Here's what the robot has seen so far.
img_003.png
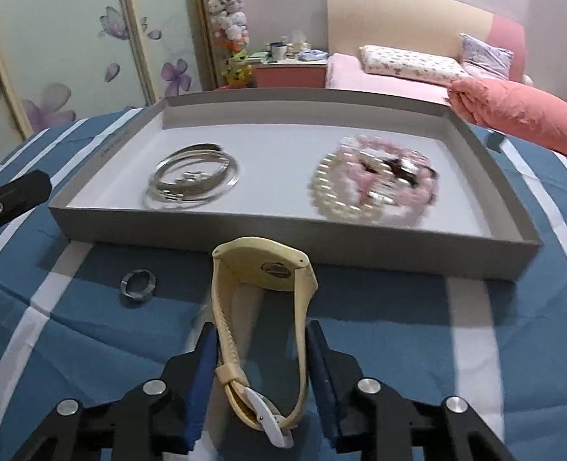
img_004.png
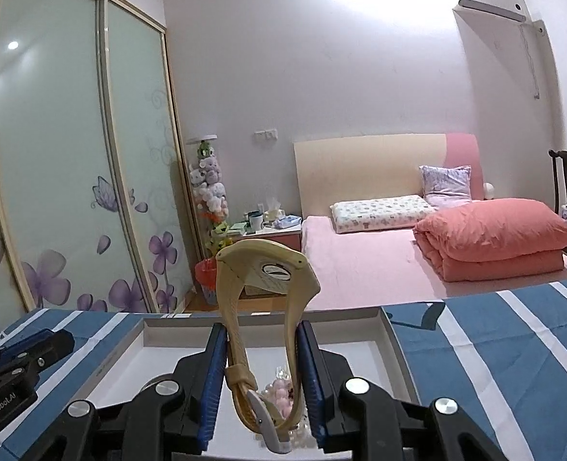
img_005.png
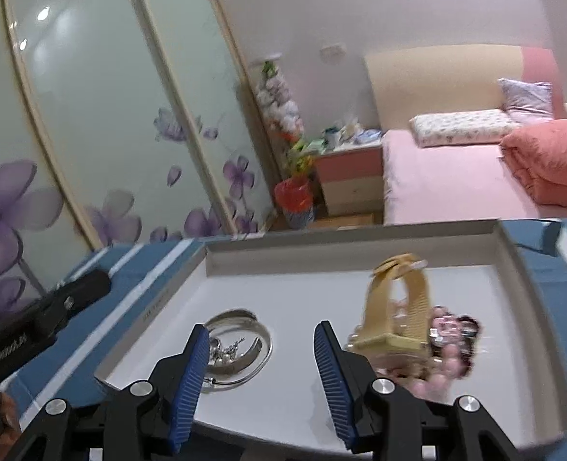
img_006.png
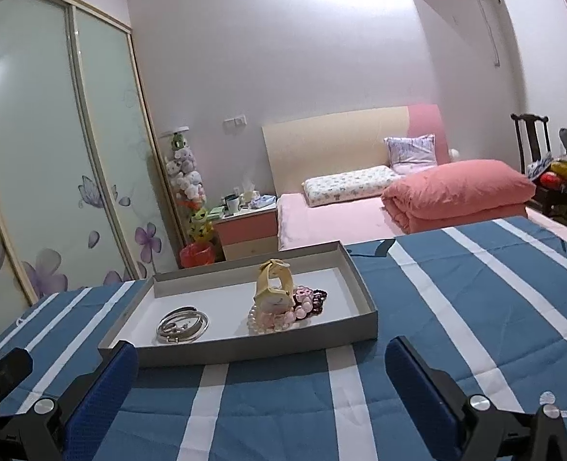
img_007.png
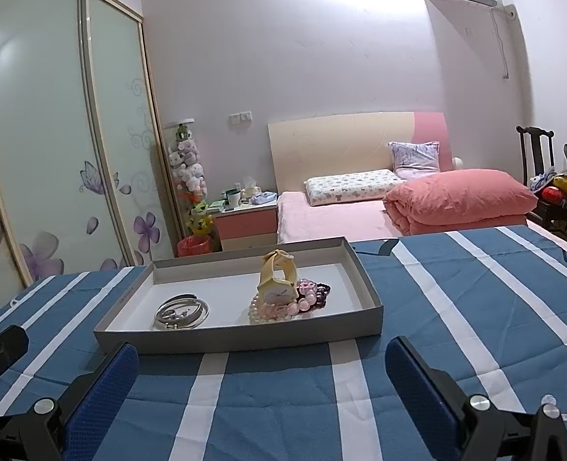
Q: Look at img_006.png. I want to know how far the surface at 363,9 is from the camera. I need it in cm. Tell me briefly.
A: I'd say 193.4 cm.
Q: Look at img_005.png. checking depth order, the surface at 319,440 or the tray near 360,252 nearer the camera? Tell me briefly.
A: The surface at 319,440 is in front.
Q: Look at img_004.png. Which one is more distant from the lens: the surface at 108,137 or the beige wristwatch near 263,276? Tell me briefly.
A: The surface at 108,137, it's more distant.
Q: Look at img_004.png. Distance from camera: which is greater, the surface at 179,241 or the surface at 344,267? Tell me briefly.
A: The surface at 179,241 is further away.
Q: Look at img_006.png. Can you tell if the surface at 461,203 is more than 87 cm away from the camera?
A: yes
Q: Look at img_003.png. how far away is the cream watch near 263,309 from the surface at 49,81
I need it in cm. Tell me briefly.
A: That's roughly 121.1 cm.
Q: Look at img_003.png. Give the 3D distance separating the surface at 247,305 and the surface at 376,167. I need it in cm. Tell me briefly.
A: Roughly 13.8 cm.
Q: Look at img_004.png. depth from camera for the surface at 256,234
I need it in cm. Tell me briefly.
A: The camera is 203.5 cm from the surface at 256,234.
